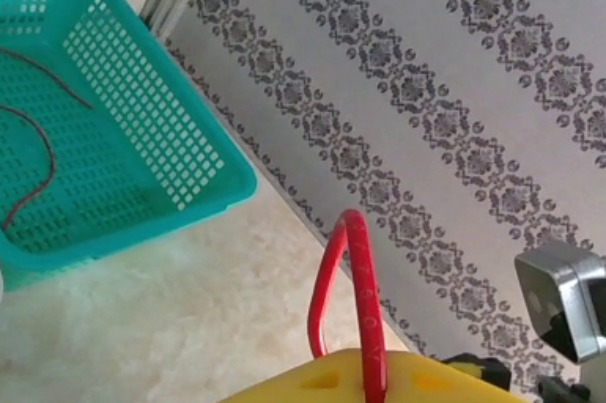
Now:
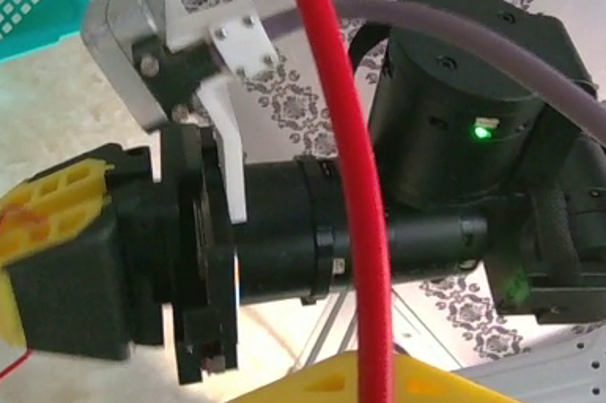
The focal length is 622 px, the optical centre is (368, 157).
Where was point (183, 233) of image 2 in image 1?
hidden
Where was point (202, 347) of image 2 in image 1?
moved
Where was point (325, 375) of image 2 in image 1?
on the gripper
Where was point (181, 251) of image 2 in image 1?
out of view
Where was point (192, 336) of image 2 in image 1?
moved
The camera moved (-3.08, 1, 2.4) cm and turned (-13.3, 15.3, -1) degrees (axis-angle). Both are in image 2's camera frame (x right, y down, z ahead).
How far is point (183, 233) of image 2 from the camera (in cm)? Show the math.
In image 1: hidden, so can't triangulate
Estimated depth ≈ 21.7 cm
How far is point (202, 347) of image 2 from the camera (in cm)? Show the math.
In image 1: it moved, so can't triangulate
Estimated depth ≈ 21.4 cm
